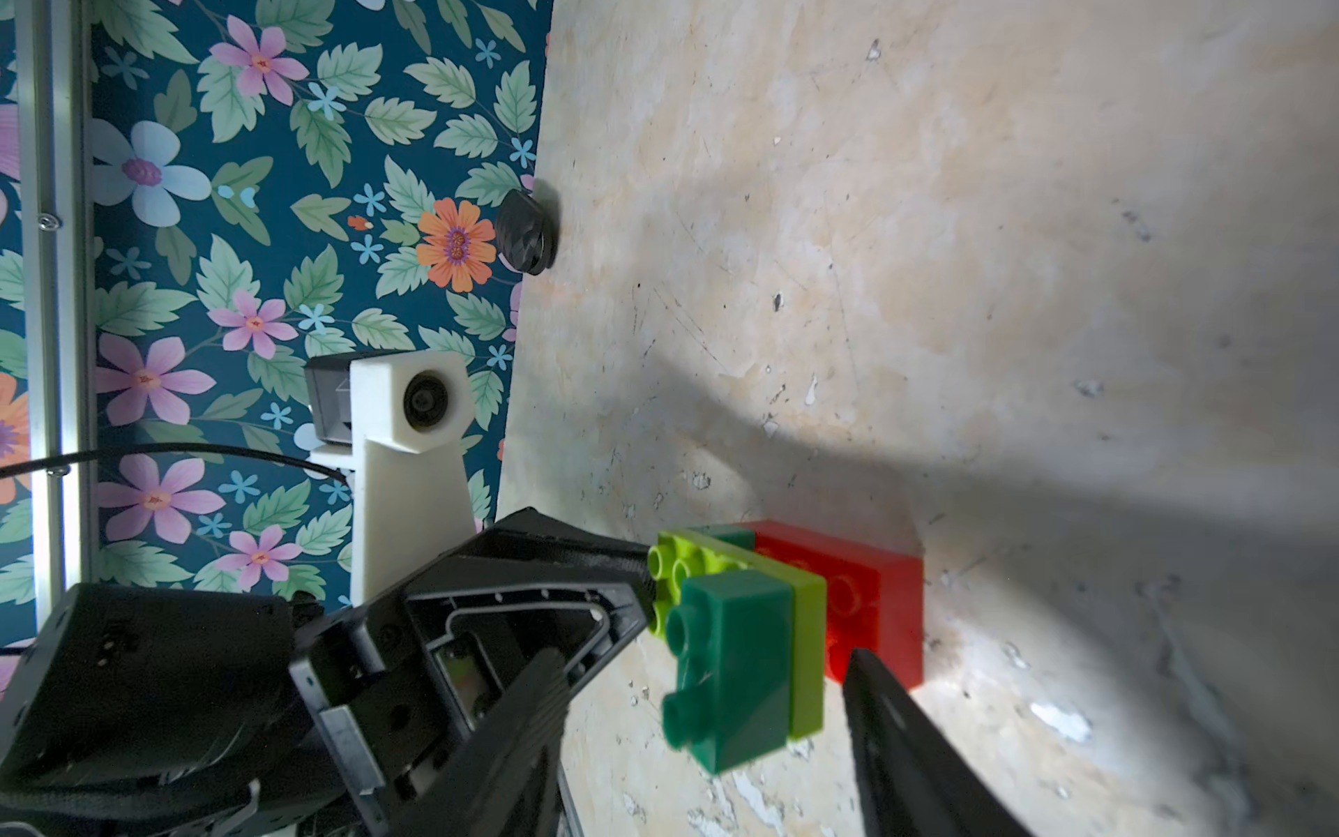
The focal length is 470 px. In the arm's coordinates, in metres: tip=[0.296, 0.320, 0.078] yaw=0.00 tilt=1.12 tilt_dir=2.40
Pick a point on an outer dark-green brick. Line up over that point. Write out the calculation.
Outer dark-green brick: pixel (732, 668)
Spot straight below the gripper: (829, 645)
Offset right in the image ≈ 0.009 m (as if seen from straight overhead; perspective puts the point's pixel left of the landing spot)
Offset up in the image ≈ 0.003 m
Image right, in the arm's axes = (cos(yaw), sin(yaw)) = (cos(0.00), sin(0.00)) = (1.000, 0.000)
Image up, in the arm's axes = (-sin(yaw), cos(yaw)) = (0.000, 1.000)
Move = offset right × image right + offset up × image up = 0.009 × (1.000, 0.000) + 0.003 × (0.000, 1.000) = (0.009, 0.003) m
Target = tip + move = (0.296, 0.320) + (0.009, 0.003) = (0.305, 0.323) m
Length of the move = √(0.009² + 0.003²) = 0.009 m
Lined up before moving (within 0.02 m)? 0.009 < 0.02, so yes
